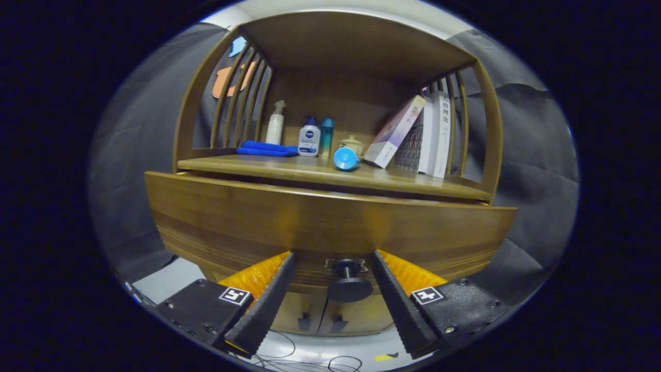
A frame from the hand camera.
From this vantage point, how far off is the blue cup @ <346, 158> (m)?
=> 0.213 m
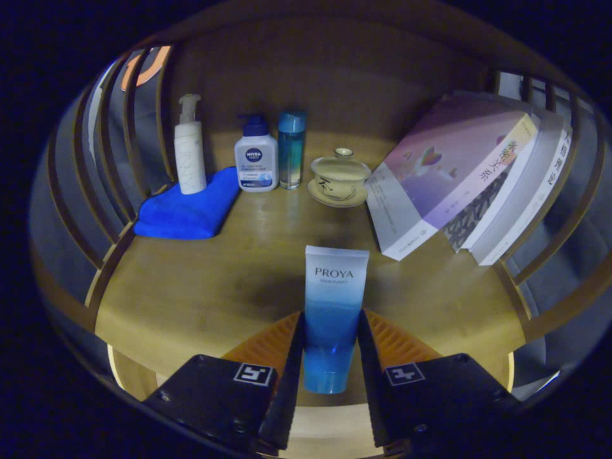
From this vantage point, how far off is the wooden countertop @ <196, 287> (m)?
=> 0.176 m
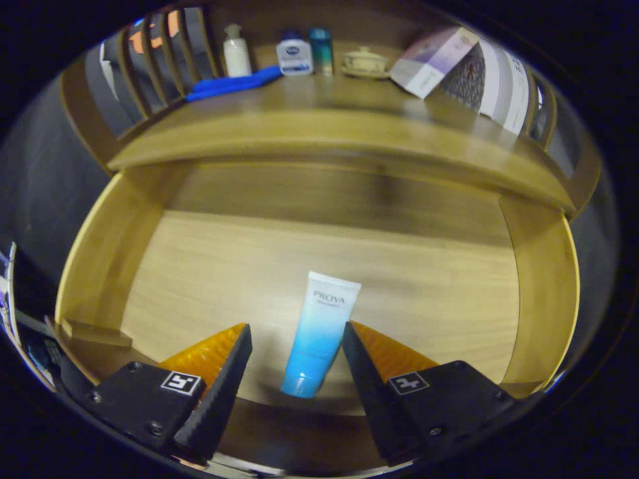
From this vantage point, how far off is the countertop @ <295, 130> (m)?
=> 0.130 m
